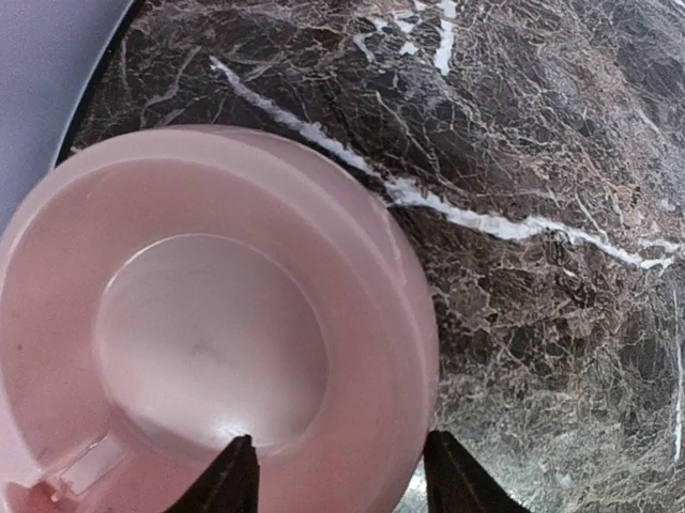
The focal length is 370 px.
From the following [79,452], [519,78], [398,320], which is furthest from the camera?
[519,78]

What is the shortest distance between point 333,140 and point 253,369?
0.279 feet

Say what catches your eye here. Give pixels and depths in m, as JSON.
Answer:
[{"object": "marble table", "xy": [557, 192], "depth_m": 0.126}]

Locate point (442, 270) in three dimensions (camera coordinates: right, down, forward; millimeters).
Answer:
(39, 5, 128)

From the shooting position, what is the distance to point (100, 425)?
0.109 metres

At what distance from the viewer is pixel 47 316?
0.095 meters

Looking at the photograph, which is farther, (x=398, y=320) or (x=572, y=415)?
(x=572, y=415)

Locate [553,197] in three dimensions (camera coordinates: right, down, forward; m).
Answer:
(0.087, -0.024, 0.126)

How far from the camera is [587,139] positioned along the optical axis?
0.124 metres

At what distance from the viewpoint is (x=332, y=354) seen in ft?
0.390

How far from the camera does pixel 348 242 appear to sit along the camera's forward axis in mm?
76

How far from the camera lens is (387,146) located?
0.413ft

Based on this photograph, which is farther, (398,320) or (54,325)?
(54,325)

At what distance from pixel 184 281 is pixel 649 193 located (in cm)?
20.1

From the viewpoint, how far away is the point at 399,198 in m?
0.127

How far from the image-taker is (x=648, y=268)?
0.126 m

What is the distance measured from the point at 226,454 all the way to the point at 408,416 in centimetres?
4.5

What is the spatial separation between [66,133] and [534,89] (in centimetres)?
20.5
